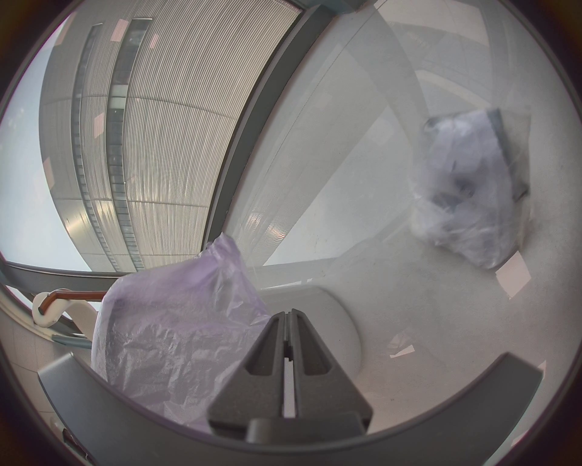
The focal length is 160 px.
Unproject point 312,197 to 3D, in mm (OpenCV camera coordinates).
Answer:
(32, -52, 218)

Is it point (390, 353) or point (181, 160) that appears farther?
point (181, 160)

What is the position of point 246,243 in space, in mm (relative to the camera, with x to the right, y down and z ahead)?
(-112, 25, 395)

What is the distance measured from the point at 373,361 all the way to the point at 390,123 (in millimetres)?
272

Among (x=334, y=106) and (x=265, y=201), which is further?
(x=265, y=201)

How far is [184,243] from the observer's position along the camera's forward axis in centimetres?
68.8

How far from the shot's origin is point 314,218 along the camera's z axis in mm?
218

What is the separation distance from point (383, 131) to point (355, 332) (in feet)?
0.765

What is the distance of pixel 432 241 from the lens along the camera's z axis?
106 mm

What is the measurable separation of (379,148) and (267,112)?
1.022ft

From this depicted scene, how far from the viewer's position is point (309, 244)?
228mm

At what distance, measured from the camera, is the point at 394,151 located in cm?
12.7

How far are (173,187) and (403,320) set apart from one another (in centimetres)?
66.4

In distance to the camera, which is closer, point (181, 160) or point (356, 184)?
point (356, 184)

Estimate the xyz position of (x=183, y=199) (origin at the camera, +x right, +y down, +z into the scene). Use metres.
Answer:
(-0.396, -0.126, 0.511)

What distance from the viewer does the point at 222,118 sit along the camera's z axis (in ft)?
1.152

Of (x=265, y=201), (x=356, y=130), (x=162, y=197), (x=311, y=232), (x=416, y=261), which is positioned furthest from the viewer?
(x=162, y=197)

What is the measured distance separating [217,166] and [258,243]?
1.048 feet

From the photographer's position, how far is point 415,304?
0.117 m

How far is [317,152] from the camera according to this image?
0.208 m

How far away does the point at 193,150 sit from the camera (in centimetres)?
39.1

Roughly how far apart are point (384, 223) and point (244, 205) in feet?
1.148

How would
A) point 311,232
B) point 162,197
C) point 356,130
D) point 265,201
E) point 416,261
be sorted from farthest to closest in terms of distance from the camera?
point 162,197 > point 265,201 > point 311,232 > point 356,130 > point 416,261
